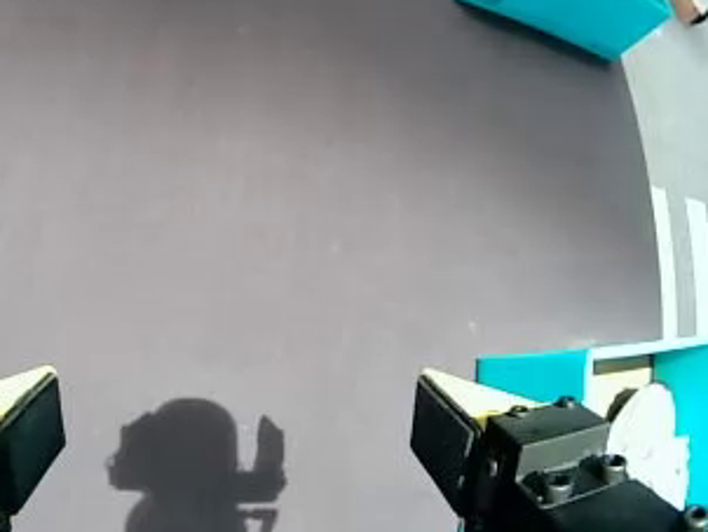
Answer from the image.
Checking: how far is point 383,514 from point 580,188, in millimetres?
Around 417 mm
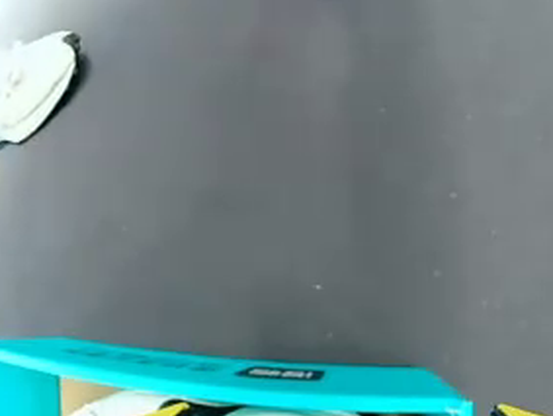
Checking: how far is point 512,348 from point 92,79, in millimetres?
Around 541 mm
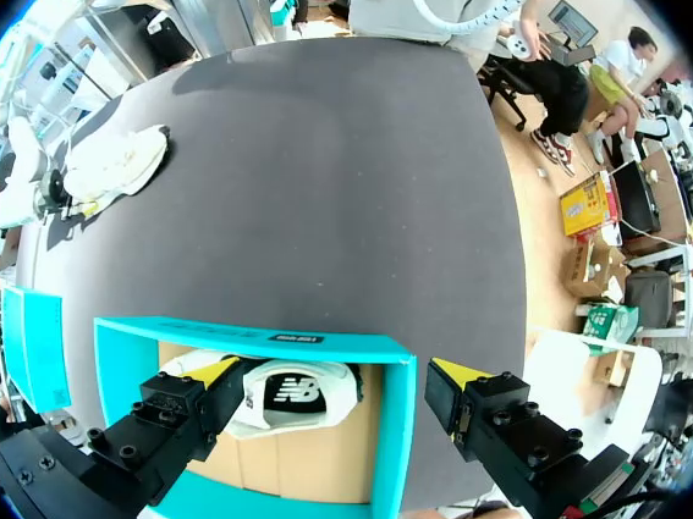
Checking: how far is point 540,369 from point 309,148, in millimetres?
Around 1020 mm
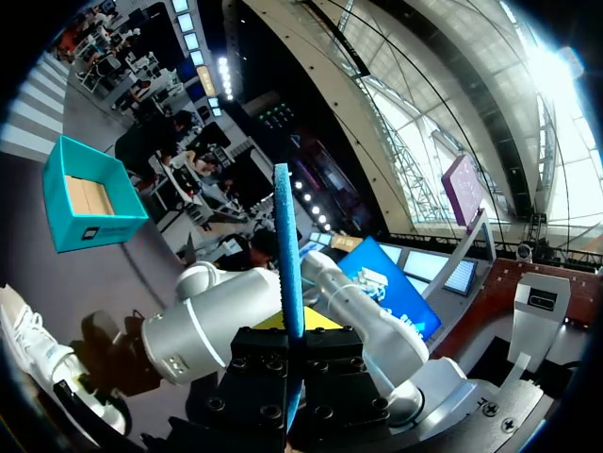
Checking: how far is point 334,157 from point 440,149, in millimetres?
Around 3144 mm
